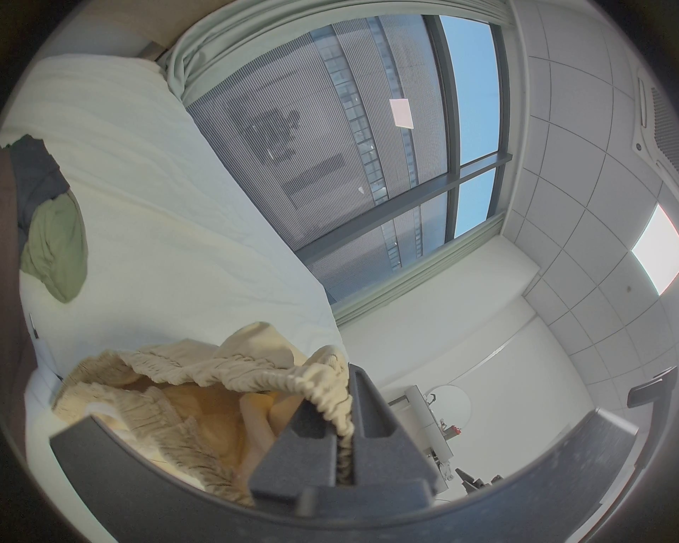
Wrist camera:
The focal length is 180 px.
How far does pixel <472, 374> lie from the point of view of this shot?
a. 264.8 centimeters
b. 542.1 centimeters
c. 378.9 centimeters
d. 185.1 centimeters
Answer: d.
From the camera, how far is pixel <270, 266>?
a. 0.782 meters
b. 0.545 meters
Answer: a.
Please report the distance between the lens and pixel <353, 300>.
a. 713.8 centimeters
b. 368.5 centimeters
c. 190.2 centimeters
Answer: c.
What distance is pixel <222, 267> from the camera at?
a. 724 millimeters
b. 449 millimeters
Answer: b.
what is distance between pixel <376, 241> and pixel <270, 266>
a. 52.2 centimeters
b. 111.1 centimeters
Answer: b.
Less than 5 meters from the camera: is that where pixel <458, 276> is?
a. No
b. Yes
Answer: b.
